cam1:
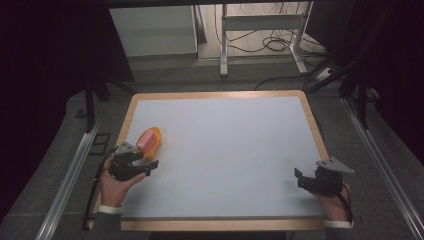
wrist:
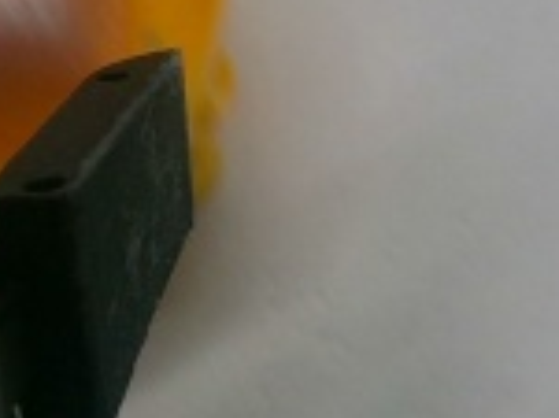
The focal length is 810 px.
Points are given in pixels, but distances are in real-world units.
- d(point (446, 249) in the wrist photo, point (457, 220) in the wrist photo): 0.8 cm.
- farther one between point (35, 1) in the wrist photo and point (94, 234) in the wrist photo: Point (35, 1) in the wrist photo.
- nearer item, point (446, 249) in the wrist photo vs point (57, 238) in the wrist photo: Point (57, 238) in the wrist photo.
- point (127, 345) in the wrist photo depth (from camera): 9.1 cm.
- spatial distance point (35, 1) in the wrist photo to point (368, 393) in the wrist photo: 10.1 cm.
